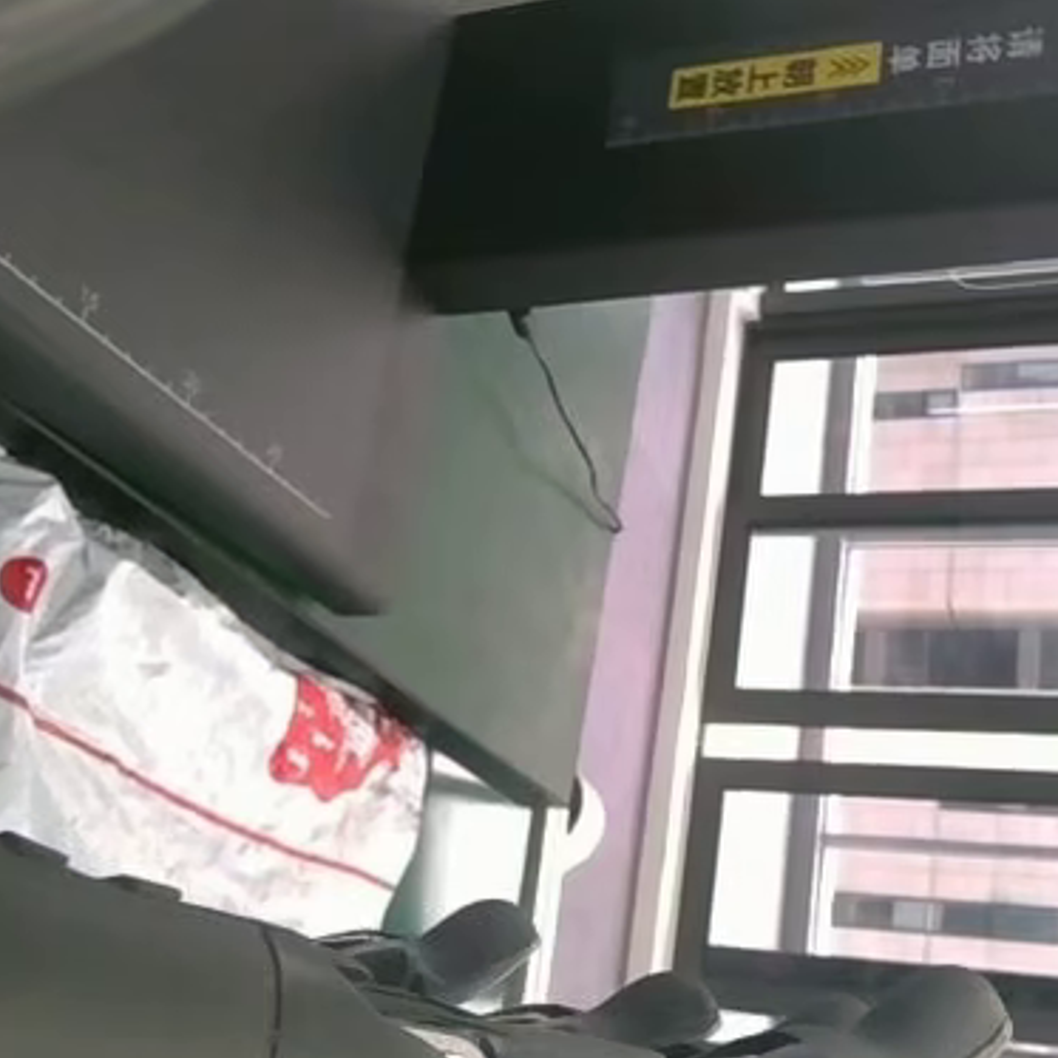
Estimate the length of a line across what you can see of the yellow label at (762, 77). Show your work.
Real size ≈ 8.8 cm
Endpoints: (671, 90), (882, 62)
Size in the image = sqrt((882 - 671)^2 + (90 - 62)^2) = 213 px
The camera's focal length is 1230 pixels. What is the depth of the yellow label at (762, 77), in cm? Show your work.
Distance = focal length * real size / size in the image = 1230 * 8.8 / 213 = 50.8 cm
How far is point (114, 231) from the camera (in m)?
0.376
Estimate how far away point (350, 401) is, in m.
0.496
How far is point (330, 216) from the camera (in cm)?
47.9
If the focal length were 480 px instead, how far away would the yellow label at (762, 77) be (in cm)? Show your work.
Distance = focal length * real size / size in the image = 480 * 8.8 / 213 = 19.8 cm
